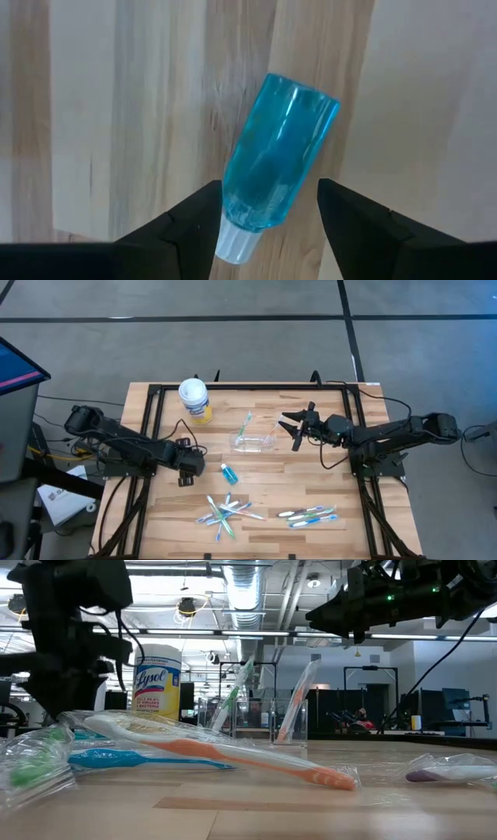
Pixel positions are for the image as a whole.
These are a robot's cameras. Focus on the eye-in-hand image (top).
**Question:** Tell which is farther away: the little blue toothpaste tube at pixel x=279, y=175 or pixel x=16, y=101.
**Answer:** pixel x=16, y=101

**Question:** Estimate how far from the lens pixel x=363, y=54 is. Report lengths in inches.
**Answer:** 4.5

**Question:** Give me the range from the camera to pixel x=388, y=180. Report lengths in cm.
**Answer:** 12.1

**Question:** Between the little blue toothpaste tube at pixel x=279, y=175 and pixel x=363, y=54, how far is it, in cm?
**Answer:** 6.7

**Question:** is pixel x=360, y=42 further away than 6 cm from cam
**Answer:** Yes

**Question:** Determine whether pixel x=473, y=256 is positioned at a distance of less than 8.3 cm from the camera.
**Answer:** Yes

